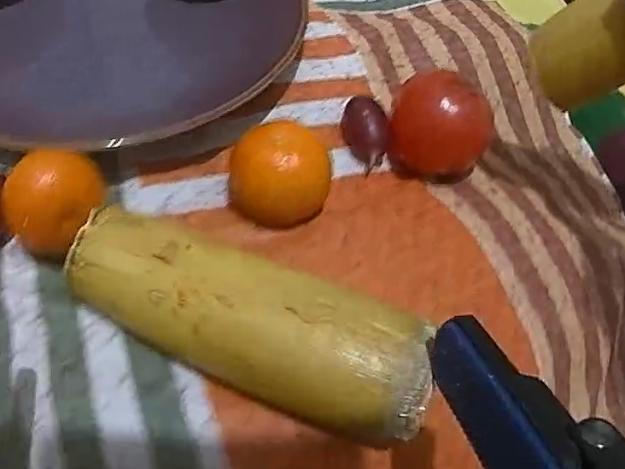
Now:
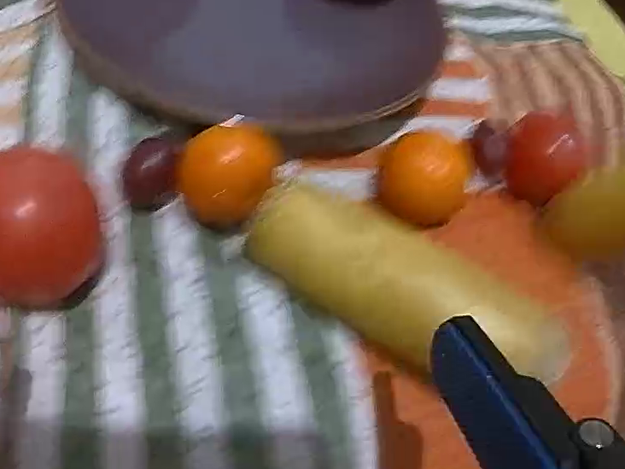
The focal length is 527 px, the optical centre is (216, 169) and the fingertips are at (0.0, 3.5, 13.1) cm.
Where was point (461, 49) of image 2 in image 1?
[332, 24]
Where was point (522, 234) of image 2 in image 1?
[409, 217]
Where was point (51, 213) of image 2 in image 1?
out of view
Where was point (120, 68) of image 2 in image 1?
out of view
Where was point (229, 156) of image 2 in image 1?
[41, 185]
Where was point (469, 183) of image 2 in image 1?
[337, 169]
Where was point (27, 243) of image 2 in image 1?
out of view
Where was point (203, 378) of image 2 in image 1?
[42, 417]
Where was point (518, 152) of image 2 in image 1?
[397, 126]
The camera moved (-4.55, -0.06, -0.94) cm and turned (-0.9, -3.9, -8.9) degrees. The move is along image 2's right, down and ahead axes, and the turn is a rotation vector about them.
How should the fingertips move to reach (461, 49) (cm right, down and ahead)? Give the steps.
Match in image 1: (332, 24)
Lens distortion: too large to triangulate
Depth ≈ 25.5 cm
Right of the camera ≈ 13.1 cm
Down from the camera ≈ -6.5 cm
From the fingertips = (right, down, depth) - fingertips = (13.1, -6.5, 25.5) - (0.0, 3.5, 13.1) = (13.1, -10.0, 12.4) cm
Is that point where the fingertips would close? no
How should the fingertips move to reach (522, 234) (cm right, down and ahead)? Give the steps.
Match in image 1: (409, 217)
Lens distortion: too large to triangulate
Depth ≈ 19.3 cm
Right of the camera ≈ 12.9 cm
Down from the camera ≈ 2.7 cm
From the fingertips = (right, down, depth) - fingertips = (12.9, 2.7, 19.3) - (0.0, 3.5, 13.1) = (12.9, -0.8, 6.2) cm
Is that point where the fingertips would close? no
